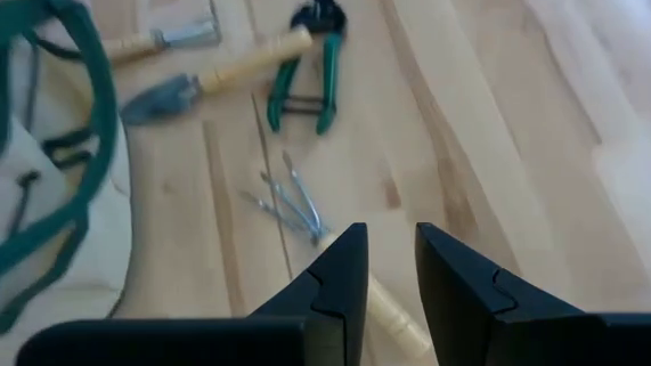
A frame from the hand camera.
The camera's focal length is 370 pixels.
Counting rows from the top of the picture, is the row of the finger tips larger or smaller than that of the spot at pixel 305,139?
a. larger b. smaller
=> a. larger
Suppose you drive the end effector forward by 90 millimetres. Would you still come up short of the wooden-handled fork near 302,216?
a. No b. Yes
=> b. Yes
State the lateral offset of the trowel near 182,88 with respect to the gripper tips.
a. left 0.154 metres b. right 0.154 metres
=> a. left 0.154 metres
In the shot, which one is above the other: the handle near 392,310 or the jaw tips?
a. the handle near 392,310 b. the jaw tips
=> b. the jaw tips
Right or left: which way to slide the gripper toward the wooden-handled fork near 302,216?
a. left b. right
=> a. left
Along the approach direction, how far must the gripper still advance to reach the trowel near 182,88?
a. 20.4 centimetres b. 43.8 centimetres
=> a. 20.4 centimetres
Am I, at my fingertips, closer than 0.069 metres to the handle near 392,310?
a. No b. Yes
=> a. No
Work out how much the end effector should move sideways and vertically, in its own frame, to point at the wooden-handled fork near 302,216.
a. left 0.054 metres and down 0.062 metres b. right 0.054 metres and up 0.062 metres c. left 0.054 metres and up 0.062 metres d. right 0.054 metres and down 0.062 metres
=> a. left 0.054 metres and down 0.062 metres
